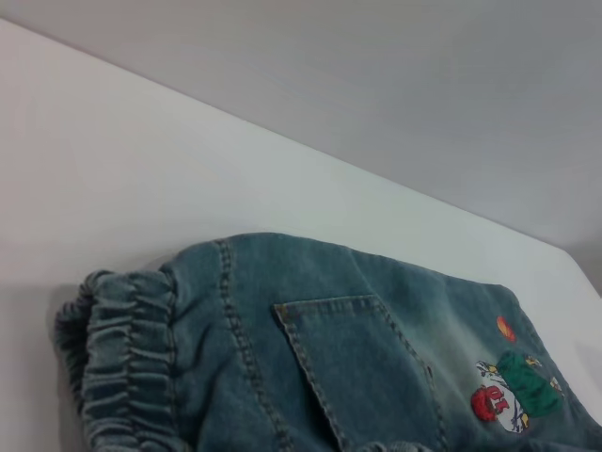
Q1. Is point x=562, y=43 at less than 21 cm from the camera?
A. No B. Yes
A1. A

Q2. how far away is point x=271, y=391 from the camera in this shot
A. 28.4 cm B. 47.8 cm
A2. A

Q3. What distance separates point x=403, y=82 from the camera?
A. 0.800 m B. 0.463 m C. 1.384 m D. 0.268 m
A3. B

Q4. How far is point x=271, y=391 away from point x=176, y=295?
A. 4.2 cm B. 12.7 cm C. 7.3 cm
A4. C

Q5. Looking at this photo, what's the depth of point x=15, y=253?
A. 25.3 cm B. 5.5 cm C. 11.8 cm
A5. A

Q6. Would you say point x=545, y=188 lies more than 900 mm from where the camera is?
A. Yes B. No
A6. B

